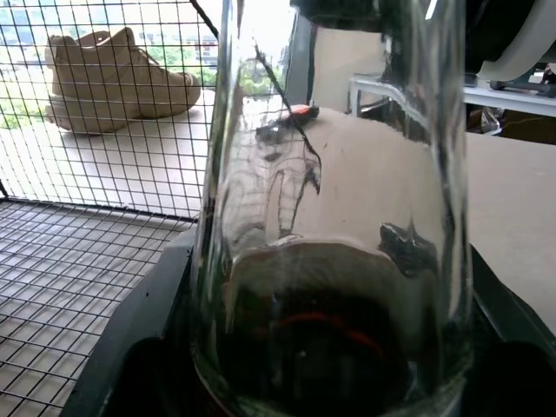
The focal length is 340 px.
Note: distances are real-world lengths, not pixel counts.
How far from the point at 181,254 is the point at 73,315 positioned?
6.49 inches

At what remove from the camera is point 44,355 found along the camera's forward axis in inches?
6.78

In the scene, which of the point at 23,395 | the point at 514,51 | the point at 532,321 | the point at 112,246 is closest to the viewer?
the point at 532,321

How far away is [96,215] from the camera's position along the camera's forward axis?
298mm

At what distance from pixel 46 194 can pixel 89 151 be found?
0.404ft

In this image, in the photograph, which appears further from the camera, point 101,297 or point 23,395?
point 101,297

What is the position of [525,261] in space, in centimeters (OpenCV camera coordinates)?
(18.4, 4.0, 25.4)

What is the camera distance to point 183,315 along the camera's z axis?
6.4 centimetres

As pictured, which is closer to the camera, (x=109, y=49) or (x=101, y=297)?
(x=101, y=297)

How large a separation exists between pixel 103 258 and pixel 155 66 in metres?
0.394

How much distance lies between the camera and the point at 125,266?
238 mm

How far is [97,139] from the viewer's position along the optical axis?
480 mm

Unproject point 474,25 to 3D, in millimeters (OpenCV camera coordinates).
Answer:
(67, -63, 117)

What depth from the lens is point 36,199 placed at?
319 millimetres

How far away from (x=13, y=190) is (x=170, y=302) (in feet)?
1.194

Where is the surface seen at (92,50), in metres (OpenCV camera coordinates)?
(-0.243, -0.205, 0.444)

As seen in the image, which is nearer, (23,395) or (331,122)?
(331,122)

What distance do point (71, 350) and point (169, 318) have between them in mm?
155

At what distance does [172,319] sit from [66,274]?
0.209m

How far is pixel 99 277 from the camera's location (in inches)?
8.95

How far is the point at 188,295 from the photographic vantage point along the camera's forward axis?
67 mm

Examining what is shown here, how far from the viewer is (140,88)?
1.706 feet

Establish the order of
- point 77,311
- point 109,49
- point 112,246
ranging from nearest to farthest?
point 77,311 < point 112,246 < point 109,49
